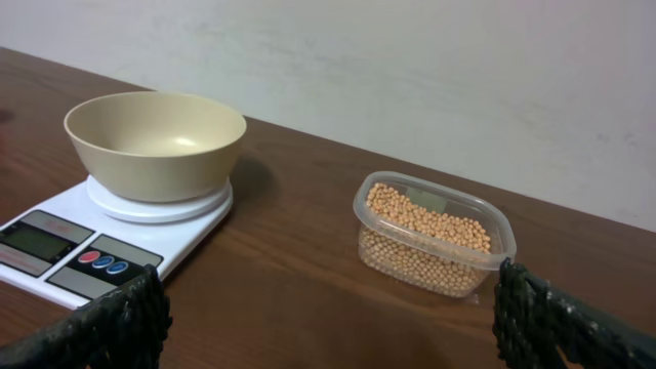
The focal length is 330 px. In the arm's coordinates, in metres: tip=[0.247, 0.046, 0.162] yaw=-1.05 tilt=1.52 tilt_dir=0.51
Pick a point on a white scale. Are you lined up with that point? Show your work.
White scale: at (80, 242)
Spot straight below the gripper: below the image
Offset right in the image ≈ -0.196 m
Offset up in the image ≈ 0.163 m
Image right, in the arm's axes = (cos(yaw), sin(yaw)) = (cos(-1.05), sin(-1.05)) = (0.498, -0.867)
Image up, in the arm's axes = (-sin(yaw), cos(yaw)) = (0.867, 0.498)
Move = offset right * image right + offset up * image up = -0.196 * (0.498, -0.867) + 0.163 * (0.867, 0.498) = (0.044, 0.251) m
Goal = tip + move = (0.247, 0.046) + (0.044, 0.251) = (0.291, 0.297) m
Length of the move = sqrt(0.044^2 + 0.251^2) = 0.255 m
Lined up (within 0.02 m)? 0.255 >= 0.02, so no
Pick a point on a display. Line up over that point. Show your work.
Display: at (31, 240)
Spot straight below the gripper: below the image
Offset right in the image ≈ -0.235 m
Offset up in the image ≈ 0.159 m
Image right, in the arm's axes = (cos(yaw), sin(yaw)) = (cos(-1.05), sin(-1.05)) = (0.498, -0.867)
Image up, in the arm's axes = (-sin(yaw), cos(yaw)) = (0.867, 0.498)
Move = offset right * image right + offset up * image up = -0.235 * (0.498, -0.867) + 0.159 * (0.867, 0.498) = (0.021, 0.283) m
Goal = tip + move = (0.247, 0.046) + (0.021, 0.283) = (0.268, 0.329) m
Length of the move = sqrt(0.021^2 + 0.283^2) = 0.284 m
Already lined up (within 0.02 m)? 0.284 >= 0.02, so no
